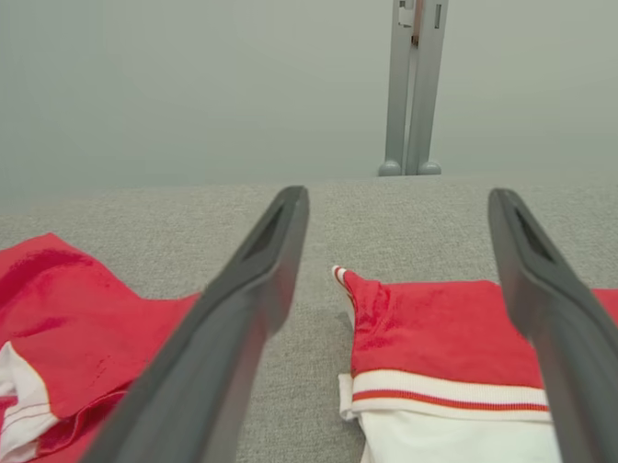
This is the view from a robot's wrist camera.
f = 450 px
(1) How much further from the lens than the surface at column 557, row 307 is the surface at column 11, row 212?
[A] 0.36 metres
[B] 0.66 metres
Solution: [A] 0.36 metres
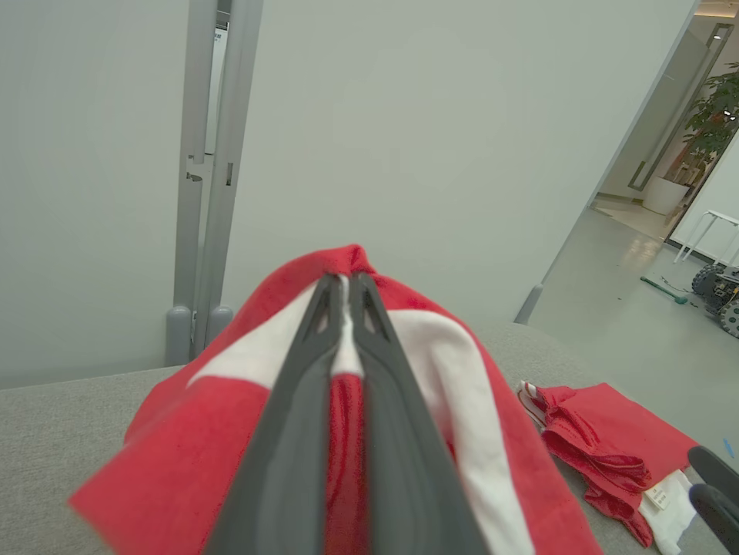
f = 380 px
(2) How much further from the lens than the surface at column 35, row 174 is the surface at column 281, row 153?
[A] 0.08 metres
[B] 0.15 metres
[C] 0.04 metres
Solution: [B] 0.15 metres
